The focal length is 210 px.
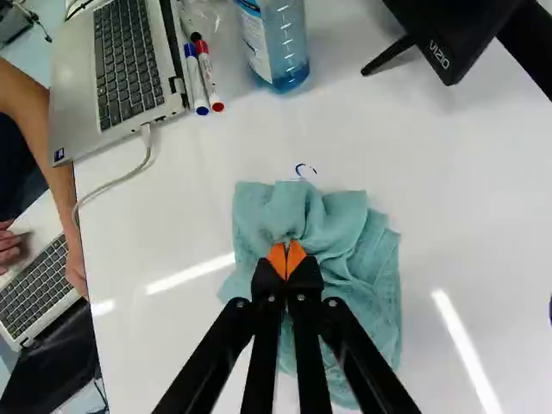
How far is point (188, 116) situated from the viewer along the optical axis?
0.284 meters

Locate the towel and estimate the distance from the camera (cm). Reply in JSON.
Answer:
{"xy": [345, 227], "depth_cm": 18.8}

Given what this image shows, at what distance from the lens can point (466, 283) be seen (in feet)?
0.635

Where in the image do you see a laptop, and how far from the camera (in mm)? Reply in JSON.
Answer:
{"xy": [120, 65], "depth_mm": 306}

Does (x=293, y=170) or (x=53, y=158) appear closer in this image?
(x=293, y=170)

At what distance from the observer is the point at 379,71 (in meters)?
0.257

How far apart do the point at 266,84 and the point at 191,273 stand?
260 mm

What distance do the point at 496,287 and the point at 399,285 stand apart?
91mm

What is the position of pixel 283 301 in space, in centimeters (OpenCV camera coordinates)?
(0.0, 5.4, 12.8)

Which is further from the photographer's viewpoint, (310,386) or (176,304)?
(176,304)

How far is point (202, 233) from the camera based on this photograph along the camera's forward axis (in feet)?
0.795

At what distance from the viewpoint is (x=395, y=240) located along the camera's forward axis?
0.201 metres

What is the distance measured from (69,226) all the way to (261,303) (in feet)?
1.401

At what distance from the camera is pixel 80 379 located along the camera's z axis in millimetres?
486

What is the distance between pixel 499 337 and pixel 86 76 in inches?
24.51

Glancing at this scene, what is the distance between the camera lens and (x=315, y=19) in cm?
29.0

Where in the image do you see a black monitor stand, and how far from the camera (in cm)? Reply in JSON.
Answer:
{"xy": [388, 55], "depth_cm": 23.6}

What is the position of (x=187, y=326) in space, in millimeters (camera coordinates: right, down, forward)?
(-104, 121, 221)

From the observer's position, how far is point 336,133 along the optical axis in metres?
0.247

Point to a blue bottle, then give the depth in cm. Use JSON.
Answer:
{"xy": [279, 43], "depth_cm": 20.6}

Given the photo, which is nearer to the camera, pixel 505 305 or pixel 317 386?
pixel 317 386
